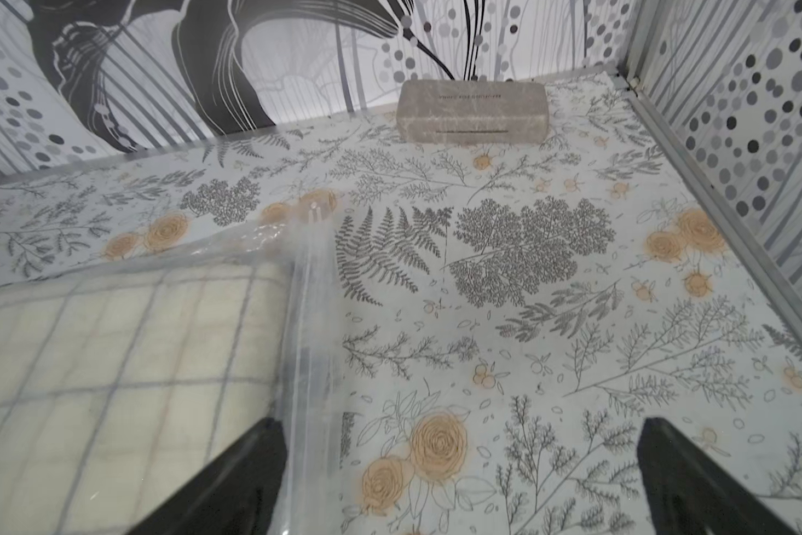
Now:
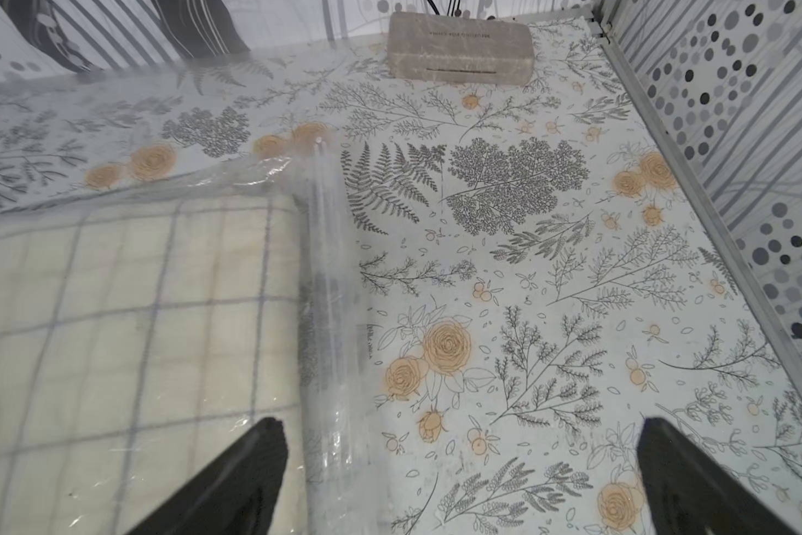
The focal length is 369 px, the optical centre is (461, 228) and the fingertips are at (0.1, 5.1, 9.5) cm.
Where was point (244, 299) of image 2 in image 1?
[207, 380]
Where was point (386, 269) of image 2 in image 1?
[376, 345]
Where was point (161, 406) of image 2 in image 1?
[93, 508]
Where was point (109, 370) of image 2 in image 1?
[50, 460]
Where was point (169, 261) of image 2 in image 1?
[139, 335]
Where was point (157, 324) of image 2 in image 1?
[111, 407]
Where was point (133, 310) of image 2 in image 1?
[91, 389]
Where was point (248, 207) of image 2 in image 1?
[230, 276]
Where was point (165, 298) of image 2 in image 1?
[126, 376]
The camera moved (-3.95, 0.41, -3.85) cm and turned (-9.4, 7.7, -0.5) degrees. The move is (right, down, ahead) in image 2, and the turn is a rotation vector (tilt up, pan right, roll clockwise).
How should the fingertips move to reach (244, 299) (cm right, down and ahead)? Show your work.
Match in image 1: (207, 380)
Lens distortion: small
With the camera's turn undone = (207, 380) rotated by (9.4, -7.7, 0.5) degrees = (142, 323)
Parallax in x = 142 - 244 = -102 px
Pixels from centre = 142 - 461 = -319 px
Depth = (focal length · move right - pixels from centre · move ahead) / parallax = (369 · (-3.95) - (-319) · (-3.85)) / (-102) = (-1457.55 - 1228.15) / (-102) = -2685.7 / (-102) = 26.3 cm
Right of the camera ≈ -15.4 cm
Down from the camera ≈ 4.8 cm
Offset = (right, down, depth) - fingertips = (-15.4, 4.8, 26.3) - (0.1, 5.1, 9.5) = (-15.5, -0.3, 16.8) cm
Between the fingers? no
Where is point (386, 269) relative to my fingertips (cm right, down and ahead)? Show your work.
Match in image 1: (376, 345)
Lens distortion: small
With the camera's turn undone = (376, 345) rotated by (9.4, -7.7, 0.5) degrees = (325, 283)
Parallax in x = 325 - 386 = -61 px
Pixels from centre = 325 - 461 = -136 px
Depth = (focal length · move right - pixels from centre · move ahead) / parallax = (369 · (-3.95) - (-136) · (-3.85)) / (-61) = (-1457.55 - 523.6) / (-61) = -1981.15 / (-61) = 32.5 cm
Right of the camera ≈ -6.6 cm
Down from the camera ≈ 3.3 cm
Offset = (right, down, depth) - fingertips = (-6.6, 3.3, 32.5) - (0.1, 5.1, 9.5) = (-6.7, -1.8, 23.0) cm
Between the fingers? no
